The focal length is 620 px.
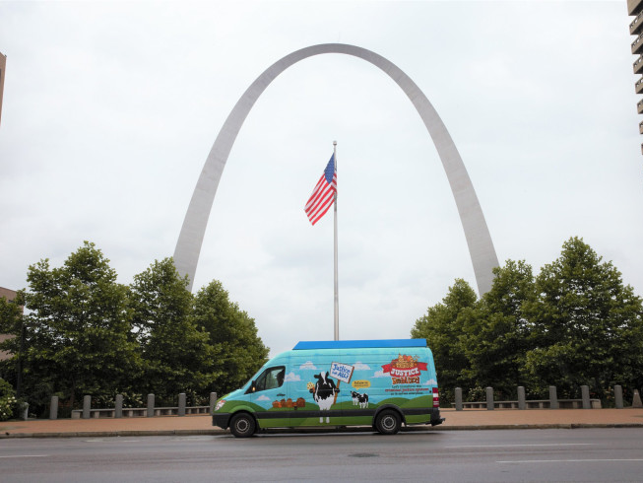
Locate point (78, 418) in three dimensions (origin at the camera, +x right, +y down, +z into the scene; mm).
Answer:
(-12172, 8847, 31454)

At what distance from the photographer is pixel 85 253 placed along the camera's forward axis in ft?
117

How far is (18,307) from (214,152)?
2175 cm

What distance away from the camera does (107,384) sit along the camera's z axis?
1362 inches

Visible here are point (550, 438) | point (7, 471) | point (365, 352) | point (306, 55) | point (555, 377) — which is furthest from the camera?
point (306, 55)

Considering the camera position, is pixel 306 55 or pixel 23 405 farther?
pixel 306 55

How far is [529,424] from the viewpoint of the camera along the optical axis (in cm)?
2090

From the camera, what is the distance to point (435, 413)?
1878cm

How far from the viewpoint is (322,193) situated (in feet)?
116

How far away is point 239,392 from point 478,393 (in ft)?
88.9

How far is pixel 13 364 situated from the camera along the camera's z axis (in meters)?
33.0

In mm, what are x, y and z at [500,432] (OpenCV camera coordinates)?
(5611, 5962, 19465)

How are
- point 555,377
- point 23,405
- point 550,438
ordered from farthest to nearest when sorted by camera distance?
point 555,377
point 23,405
point 550,438

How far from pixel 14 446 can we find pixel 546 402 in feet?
87.2

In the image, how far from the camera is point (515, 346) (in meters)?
41.3

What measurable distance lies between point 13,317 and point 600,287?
32.1 meters

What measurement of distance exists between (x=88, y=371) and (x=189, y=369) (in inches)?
322

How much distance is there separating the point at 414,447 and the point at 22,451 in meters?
9.71

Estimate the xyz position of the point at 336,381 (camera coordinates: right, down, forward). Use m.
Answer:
(0.45, 4.30, 19.12)

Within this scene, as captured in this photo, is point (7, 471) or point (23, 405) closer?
point (7, 471)

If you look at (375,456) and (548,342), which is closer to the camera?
(375,456)

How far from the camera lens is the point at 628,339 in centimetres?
3391

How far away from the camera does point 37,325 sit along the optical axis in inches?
1329
